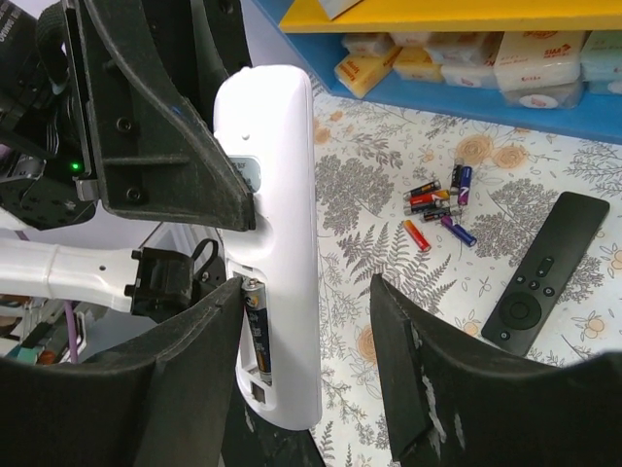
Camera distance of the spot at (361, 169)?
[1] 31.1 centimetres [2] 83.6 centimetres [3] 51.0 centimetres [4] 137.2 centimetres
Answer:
3
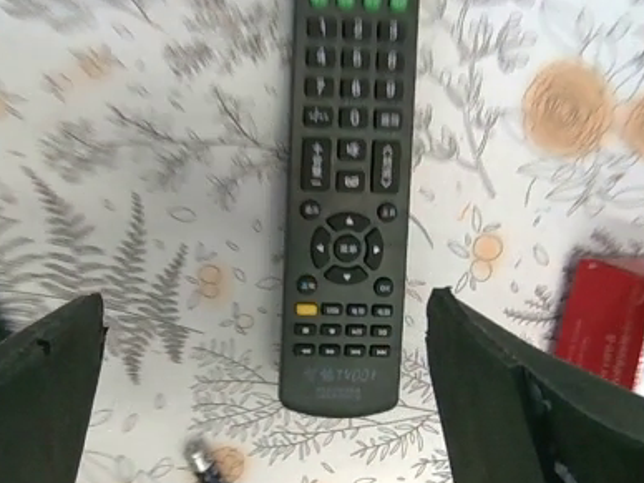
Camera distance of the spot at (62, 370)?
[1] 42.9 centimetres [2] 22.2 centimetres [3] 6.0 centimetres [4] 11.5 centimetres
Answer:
4
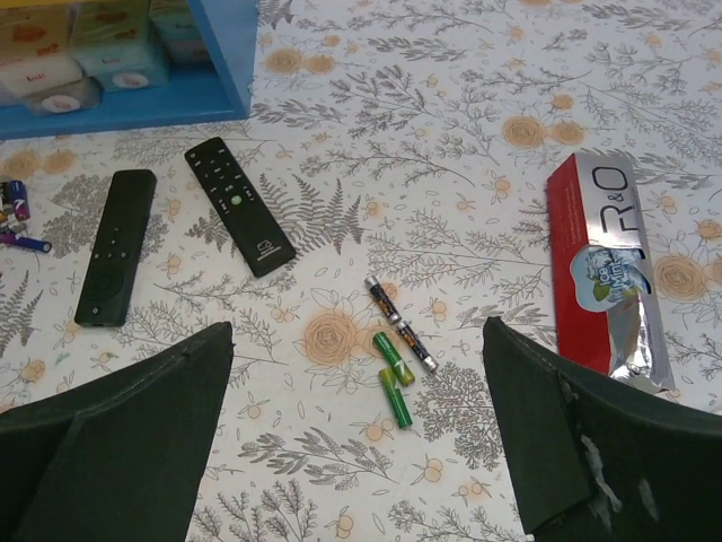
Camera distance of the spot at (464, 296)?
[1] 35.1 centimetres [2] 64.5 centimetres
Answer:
1
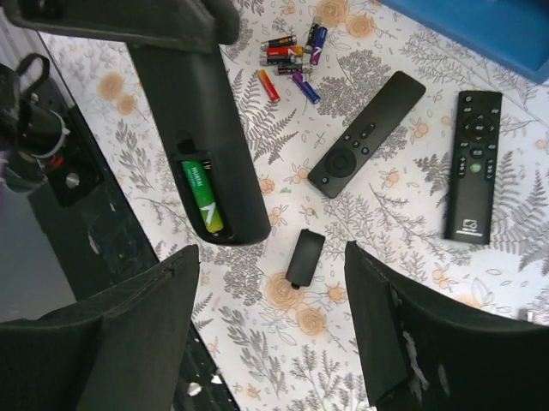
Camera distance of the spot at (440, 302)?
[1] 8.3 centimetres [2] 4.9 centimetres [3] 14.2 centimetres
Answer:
1
